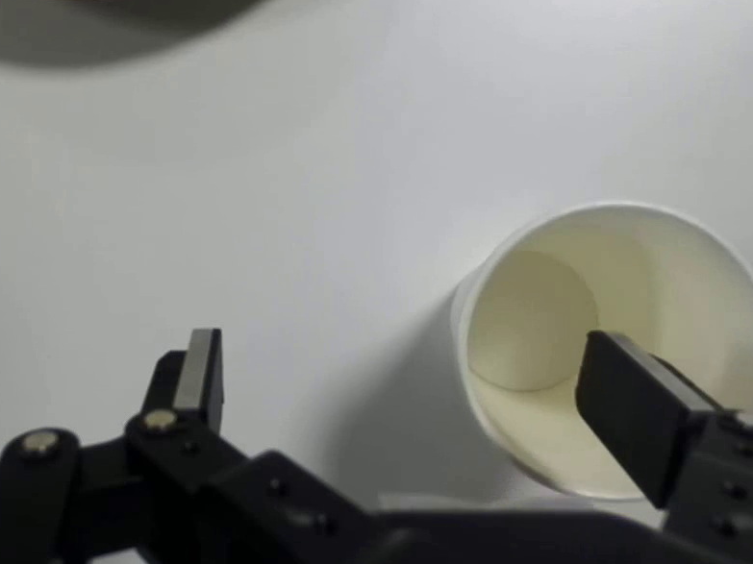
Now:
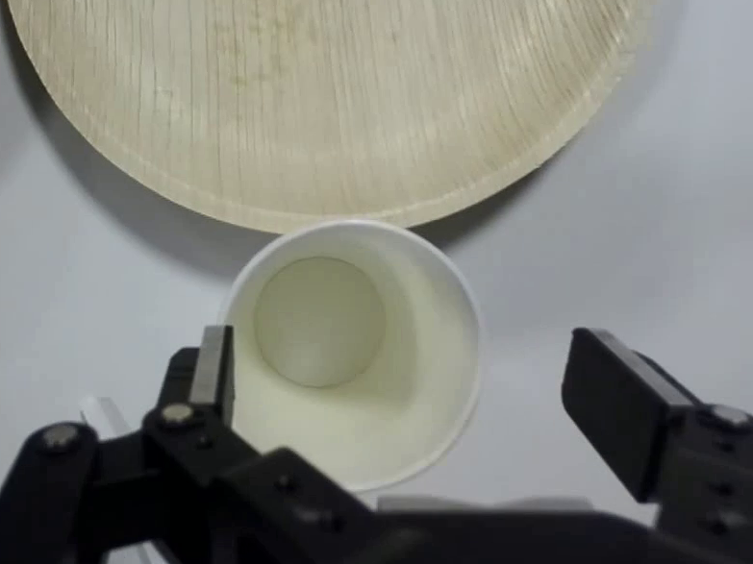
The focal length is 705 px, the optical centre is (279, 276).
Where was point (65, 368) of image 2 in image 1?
out of view
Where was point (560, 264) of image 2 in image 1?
[216, 105]
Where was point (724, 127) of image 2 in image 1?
[424, 26]
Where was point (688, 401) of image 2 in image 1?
on the gripper
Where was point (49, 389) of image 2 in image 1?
out of view
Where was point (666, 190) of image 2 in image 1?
[344, 70]
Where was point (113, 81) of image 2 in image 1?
out of view
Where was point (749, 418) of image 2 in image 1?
on the gripper
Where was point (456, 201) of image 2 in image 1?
out of view
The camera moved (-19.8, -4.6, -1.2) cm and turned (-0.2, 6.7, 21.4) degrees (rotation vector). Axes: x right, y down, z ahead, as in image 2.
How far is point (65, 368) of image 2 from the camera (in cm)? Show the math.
Match in image 1: out of view, so can't triangulate
Depth ≈ 28.7 cm
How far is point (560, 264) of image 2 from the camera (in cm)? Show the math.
Match in image 1: (216, 105)
Lens distortion: small
Without the rotation = (216, 105) rotated by (0.2, -6.7, -21.4) degrees = (73, 150)
Parallax in x = 73 - 560 = -487 px
Pixels from centre = 73 - 279 = -206 px
Depth = (focal length * move right - pixels from centre * move ahead) / parallax = (705 * (-19.8) - (-206) * (-1.2)) / (-487) = (-13959 - 247.2) / (-487) = -14206.2 / (-487) = 29.2 cm
